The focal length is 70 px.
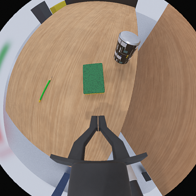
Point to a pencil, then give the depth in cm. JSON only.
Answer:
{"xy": [45, 90], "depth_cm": 26.4}

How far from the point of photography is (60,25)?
0.30 meters

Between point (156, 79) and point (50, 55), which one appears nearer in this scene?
point (50, 55)

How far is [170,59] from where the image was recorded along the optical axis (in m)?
0.34

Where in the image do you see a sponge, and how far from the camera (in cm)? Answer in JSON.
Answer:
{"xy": [93, 79], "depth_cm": 23.7}

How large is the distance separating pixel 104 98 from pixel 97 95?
27 mm

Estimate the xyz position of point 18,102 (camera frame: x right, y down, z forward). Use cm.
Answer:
(-51.4, 3.3, 27.8)

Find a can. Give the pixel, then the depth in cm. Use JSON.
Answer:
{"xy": [126, 46], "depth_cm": 16.0}

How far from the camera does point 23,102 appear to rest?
0.903 ft

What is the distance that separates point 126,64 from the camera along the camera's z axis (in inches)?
10.26

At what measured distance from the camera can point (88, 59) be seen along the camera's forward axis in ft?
0.88

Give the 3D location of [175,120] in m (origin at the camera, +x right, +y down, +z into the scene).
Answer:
(0.457, 0.132, 0.240)

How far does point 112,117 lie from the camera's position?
25.1 centimetres

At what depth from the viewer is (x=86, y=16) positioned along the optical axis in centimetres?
29.8

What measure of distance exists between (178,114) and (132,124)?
0.62 metres

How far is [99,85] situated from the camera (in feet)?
0.77

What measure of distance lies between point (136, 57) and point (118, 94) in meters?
0.19

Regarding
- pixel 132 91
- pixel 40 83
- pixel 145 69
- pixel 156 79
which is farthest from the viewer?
pixel 145 69

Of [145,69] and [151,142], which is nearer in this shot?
[151,142]

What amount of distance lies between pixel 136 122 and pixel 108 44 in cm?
80.2
